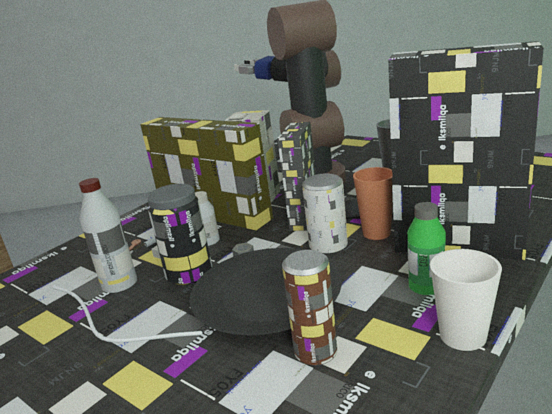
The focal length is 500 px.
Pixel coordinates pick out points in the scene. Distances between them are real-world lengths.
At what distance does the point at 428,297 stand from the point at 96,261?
507 millimetres

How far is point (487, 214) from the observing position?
2.400ft

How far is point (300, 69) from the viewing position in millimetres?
986

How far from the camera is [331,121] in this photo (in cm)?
103.2

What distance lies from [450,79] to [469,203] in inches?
7.26

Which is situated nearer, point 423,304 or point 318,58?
point 423,304

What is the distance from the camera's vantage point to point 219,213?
0.99 metres

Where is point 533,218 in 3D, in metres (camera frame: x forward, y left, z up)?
(0.854, -0.442, -0.020)

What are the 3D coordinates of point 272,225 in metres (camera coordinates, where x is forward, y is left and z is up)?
(0.957, 0.007, -0.036)

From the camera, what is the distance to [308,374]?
0.58 m

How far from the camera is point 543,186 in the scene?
96.2 cm

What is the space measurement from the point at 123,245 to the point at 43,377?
22.8 centimetres

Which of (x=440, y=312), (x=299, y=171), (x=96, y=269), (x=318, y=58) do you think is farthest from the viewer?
(x=318, y=58)

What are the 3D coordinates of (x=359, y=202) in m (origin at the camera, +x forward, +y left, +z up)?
(0.840, -0.141, 0.008)

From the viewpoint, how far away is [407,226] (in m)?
0.78

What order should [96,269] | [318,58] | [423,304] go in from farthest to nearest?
[318,58]
[96,269]
[423,304]

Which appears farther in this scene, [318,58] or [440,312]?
[318,58]

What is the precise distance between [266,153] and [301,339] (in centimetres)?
51.9

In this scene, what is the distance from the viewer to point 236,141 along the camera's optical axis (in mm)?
883

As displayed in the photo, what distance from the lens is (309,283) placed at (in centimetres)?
54.4

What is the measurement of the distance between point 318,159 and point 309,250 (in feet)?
1.67

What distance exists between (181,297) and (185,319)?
59 millimetres

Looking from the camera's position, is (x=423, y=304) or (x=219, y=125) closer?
(x=423, y=304)
